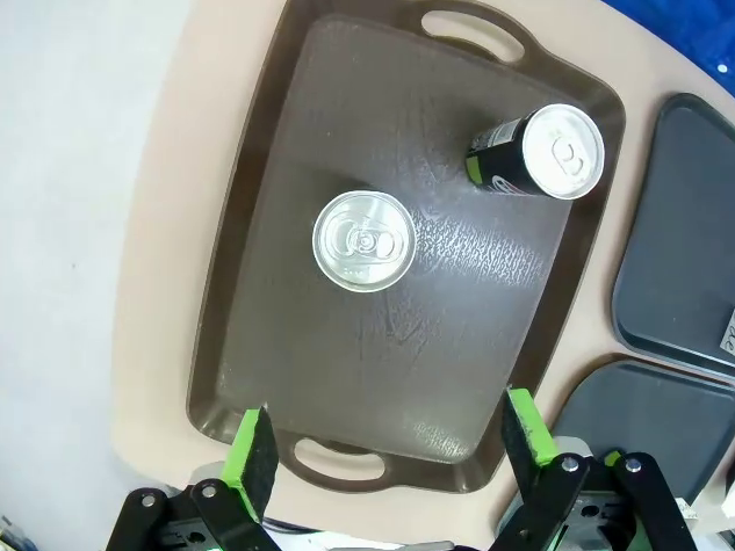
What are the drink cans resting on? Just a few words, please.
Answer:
A brown tray with handles
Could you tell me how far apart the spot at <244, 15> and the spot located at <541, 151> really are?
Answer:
They're about 253 mm apart.
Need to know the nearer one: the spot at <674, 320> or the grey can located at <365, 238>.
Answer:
It looks like the grey can located at <365, 238> is nearer.
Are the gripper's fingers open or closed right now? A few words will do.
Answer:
The gripper is open
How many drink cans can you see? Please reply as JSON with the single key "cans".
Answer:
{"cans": 2}
